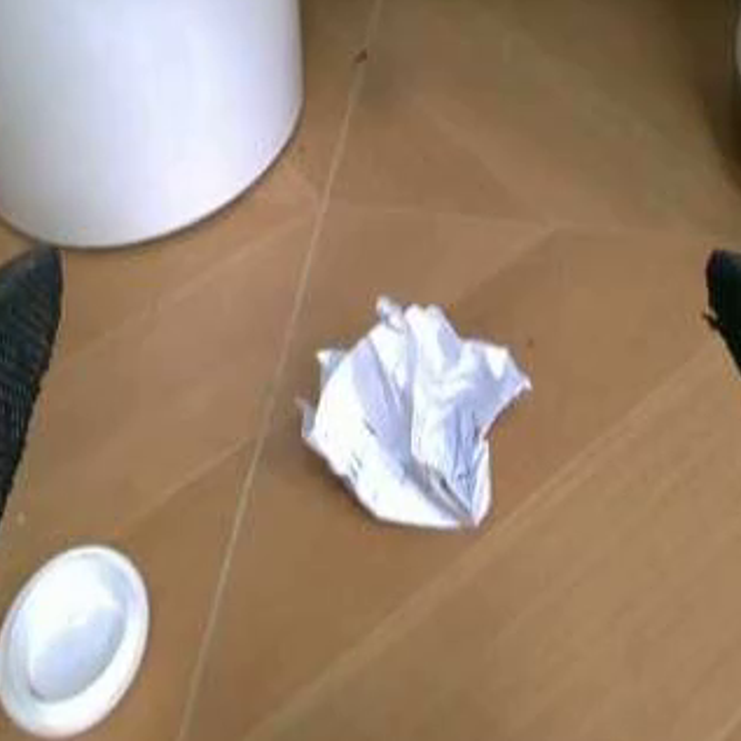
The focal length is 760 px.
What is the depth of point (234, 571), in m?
0.51
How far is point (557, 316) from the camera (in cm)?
59.7
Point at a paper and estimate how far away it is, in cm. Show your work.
Position in the image: (407, 417)
Edge pixels: (318, 384), (489, 441)
Apparent size = √((489 − 318)² + (441 − 384)²) = 180 px
Real size ≈ 11.5 cm
Distance = focal length × real size ÷ apparent size = 760 × 11.5 ÷ 180 = 48.6 cm
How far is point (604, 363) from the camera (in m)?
0.57
